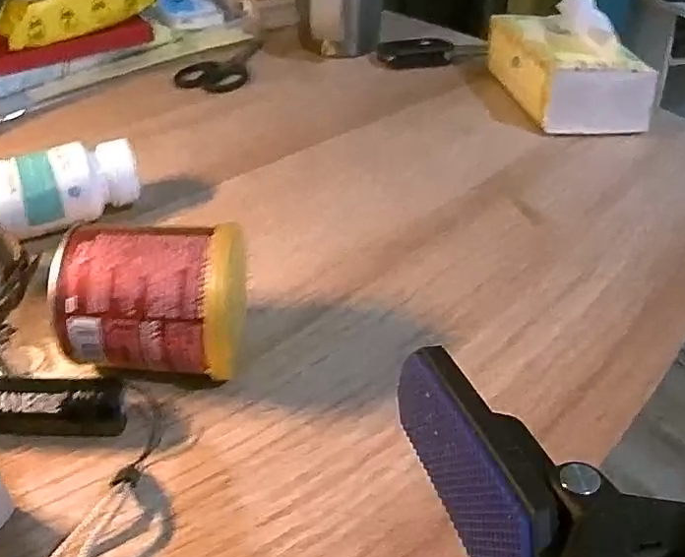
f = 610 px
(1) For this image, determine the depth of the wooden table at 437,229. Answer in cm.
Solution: 31.0 cm
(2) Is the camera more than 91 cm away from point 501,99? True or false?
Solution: False
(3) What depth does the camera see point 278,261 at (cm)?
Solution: 28.6 cm
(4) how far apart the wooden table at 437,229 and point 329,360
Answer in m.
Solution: 0.105 m
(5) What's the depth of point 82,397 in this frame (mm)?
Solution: 189 mm
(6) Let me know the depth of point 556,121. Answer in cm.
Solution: 38.9 cm
